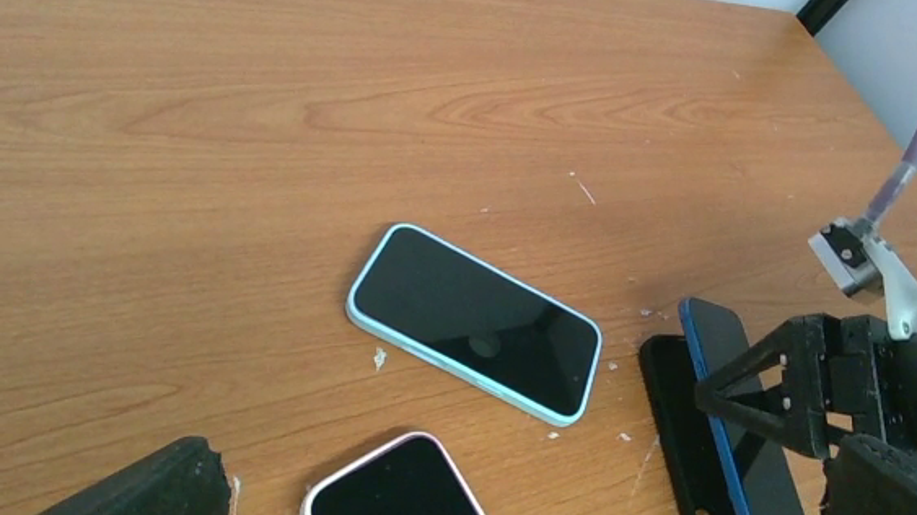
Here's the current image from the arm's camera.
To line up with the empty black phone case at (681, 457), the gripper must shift right.
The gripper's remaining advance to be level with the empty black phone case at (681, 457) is 225mm.
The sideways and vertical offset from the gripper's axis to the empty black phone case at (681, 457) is 96mm right and 208mm down.
